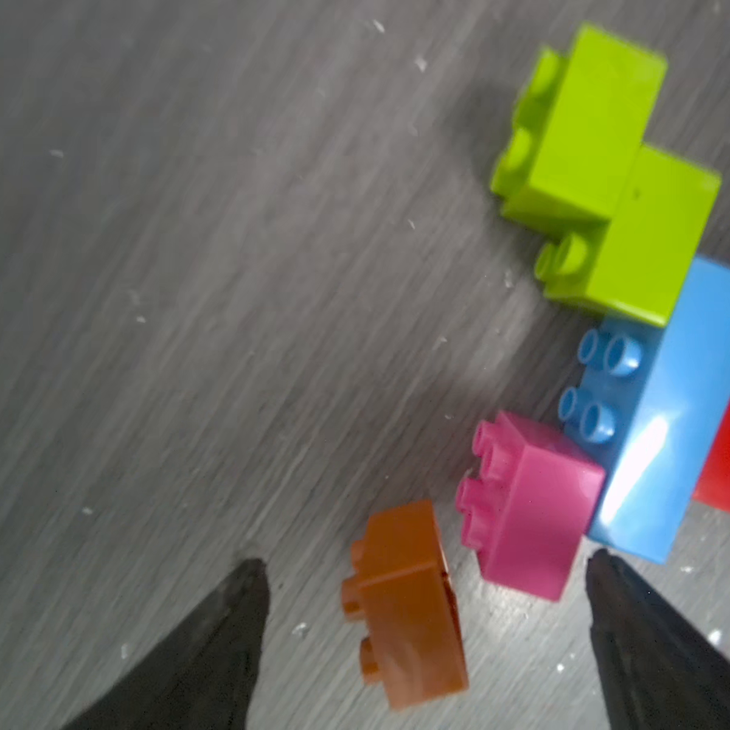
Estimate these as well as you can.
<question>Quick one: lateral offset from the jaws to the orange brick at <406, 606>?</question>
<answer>3 mm left.</answer>
